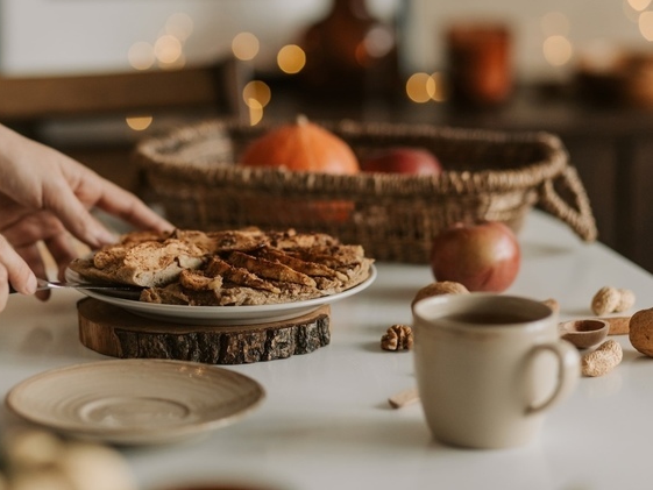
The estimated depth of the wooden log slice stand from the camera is 1.29 m.
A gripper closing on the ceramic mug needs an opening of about 0.10 m.
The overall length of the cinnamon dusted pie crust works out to 0.23 m.
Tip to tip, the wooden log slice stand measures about 0.18 m.
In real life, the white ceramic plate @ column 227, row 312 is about 0.21 m long.
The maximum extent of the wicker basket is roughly 0.40 m.
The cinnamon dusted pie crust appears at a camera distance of 1.32 m.
